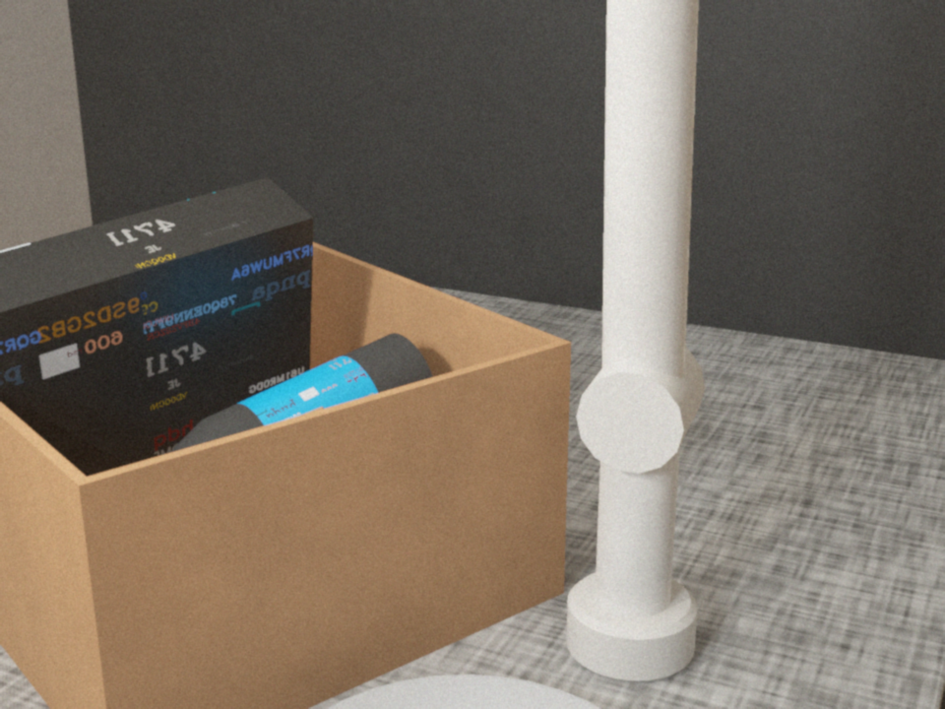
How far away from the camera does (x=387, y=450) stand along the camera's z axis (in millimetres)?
659

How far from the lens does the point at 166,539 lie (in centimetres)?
58.7

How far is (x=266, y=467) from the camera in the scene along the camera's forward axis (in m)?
0.612

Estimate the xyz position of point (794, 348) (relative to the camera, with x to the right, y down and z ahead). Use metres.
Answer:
(0.317, -0.006, 1.210)

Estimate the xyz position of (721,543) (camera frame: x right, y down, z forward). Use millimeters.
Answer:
(171, 129, 846)

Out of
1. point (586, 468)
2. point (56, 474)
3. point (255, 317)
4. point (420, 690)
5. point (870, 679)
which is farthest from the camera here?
point (586, 468)

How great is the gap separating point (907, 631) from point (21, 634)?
51.8cm

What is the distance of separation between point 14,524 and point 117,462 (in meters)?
0.143

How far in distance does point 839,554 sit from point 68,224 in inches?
111.35

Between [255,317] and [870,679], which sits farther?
[255,317]

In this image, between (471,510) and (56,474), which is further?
(471,510)

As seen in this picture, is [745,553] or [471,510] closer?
[471,510]

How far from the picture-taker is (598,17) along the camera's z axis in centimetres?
121.6

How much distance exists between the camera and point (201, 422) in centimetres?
73.2

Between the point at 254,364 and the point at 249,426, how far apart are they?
0.340 feet

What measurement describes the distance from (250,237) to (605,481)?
26.4 cm

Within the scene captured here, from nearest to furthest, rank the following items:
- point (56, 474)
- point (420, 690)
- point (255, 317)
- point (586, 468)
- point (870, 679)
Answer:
point (56, 474), point (420, 690), point (870, 679), point (255, 317), point (586, 468)

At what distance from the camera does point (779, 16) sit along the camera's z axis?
1.142 m

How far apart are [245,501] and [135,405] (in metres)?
0.194

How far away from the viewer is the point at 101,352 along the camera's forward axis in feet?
2.402

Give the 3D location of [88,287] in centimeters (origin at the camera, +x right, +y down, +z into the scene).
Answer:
(-21.8, -3.8, 70.0)

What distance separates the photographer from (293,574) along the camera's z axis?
25.28 inches

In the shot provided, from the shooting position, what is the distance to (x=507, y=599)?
2.471 feet
